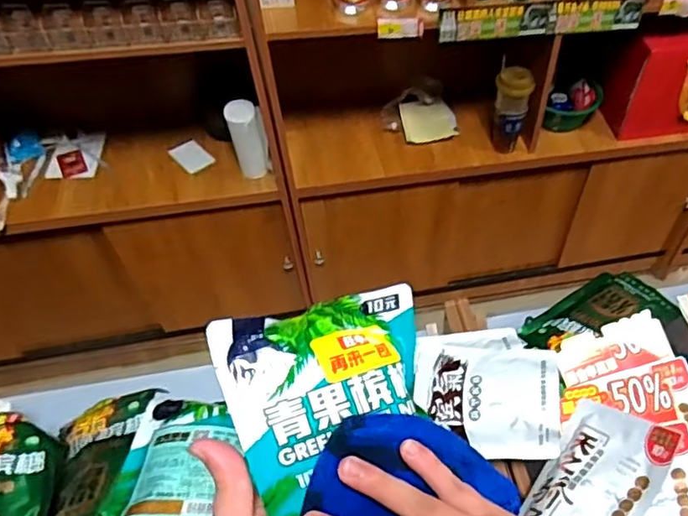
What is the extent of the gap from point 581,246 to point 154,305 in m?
1.23

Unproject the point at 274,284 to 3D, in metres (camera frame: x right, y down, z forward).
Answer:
(-0.172, 0.083, 1.654)

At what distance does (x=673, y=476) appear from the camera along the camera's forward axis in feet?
1.69

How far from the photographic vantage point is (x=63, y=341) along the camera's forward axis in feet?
5.80

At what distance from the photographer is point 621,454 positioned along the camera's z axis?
53.3 cm

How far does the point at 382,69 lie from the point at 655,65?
2.088ft

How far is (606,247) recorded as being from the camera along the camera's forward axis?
1.73 metres

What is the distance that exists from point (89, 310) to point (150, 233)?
1.110 ft

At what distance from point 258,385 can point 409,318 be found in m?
0.11

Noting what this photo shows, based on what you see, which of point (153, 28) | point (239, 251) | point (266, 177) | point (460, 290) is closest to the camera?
point (153, 28)

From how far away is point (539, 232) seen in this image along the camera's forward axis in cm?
168.8

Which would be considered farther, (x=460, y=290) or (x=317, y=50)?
(x=460, y=290)

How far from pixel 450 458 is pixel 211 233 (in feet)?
4.10

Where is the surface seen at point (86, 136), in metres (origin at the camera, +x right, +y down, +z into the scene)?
(-0.577, -0.264, 1.573)

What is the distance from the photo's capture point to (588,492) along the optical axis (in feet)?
1.71

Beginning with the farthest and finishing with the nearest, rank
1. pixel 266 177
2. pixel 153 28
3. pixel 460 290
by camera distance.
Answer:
pixel 460 290 > pixel 266 177 > pixel 153 28

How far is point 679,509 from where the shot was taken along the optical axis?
490 millimetres

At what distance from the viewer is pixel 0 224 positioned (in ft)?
4.61

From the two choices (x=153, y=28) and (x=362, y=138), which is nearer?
(x=153, y=28)

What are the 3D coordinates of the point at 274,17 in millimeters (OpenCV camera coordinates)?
(-110, -430, 1211)

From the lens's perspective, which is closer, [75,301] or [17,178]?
[17,178]

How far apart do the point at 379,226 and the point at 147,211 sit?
54.2cm

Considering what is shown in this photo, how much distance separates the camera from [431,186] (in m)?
1.51
